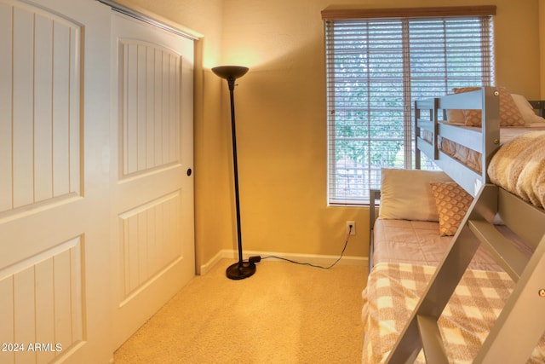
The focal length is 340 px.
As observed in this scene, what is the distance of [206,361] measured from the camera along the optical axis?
1691 mm

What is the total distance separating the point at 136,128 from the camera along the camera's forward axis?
1.90 meters

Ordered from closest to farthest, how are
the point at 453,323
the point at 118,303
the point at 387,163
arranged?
the point at 453,323 < the point at 118,303 < the point at 387,163

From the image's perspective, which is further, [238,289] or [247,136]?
[247,136]

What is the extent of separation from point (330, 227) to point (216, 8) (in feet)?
6.62

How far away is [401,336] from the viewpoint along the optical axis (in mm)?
926

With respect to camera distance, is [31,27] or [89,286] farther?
[89,286]

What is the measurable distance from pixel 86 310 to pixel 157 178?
2.78ft

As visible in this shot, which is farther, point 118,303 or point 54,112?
point 118,303

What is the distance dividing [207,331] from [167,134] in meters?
1.23

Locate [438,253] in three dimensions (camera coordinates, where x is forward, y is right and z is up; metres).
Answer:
(1.80, 0.88, -0.38)

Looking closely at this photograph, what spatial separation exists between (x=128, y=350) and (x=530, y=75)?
3277 millimetres

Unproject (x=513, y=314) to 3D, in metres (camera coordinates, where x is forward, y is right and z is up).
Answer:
(0.55, 0.39, -0.21)

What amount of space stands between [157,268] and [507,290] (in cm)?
185

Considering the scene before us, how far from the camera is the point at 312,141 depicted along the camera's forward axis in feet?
9.30

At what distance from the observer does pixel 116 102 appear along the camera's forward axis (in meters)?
1.73

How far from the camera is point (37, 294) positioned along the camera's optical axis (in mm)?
1296

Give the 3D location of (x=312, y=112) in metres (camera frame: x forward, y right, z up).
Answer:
(2.81, 0.33, 0.58)

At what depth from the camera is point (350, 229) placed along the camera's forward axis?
2.84 metres

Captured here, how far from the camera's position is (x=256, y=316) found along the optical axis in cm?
210

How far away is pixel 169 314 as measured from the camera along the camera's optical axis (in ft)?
6.95

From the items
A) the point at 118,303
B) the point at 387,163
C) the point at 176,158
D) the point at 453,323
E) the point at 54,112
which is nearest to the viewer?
the point at 453,323

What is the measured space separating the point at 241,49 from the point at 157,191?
147 cm
